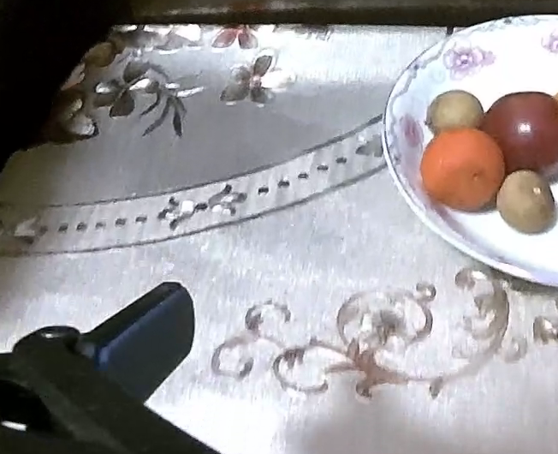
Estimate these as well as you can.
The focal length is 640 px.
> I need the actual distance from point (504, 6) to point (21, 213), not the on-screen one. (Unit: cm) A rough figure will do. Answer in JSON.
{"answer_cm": 30}
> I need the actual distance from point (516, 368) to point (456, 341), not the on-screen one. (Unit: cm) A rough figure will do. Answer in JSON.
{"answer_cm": 3}
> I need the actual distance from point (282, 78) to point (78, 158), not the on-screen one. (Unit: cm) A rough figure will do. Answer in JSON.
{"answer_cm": 13}
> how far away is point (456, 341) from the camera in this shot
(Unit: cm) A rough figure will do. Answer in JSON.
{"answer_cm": 24}
